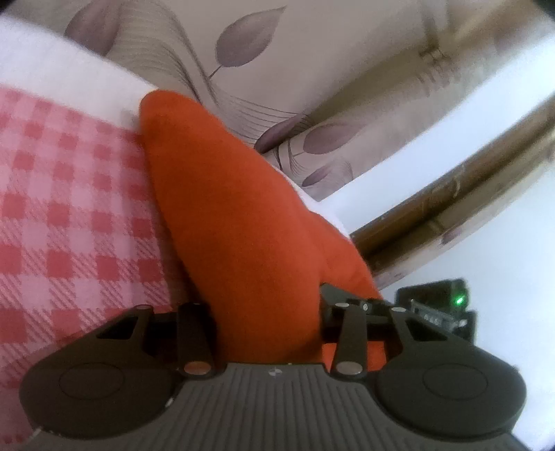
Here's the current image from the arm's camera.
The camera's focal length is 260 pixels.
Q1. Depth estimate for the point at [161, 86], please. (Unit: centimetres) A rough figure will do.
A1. Somewhere near 22 cm.

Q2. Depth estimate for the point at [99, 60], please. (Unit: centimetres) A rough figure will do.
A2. Somewhere near 15 cm.

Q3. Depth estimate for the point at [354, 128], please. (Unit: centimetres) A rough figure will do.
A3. Somewhere near 34 cm.

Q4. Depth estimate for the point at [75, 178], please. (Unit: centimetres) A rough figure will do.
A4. Somewhere near 10 cm.

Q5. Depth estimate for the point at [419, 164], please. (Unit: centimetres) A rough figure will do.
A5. Somewhere near 67 cm.

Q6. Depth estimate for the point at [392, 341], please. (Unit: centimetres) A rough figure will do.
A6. Somewhere near 8 cm.

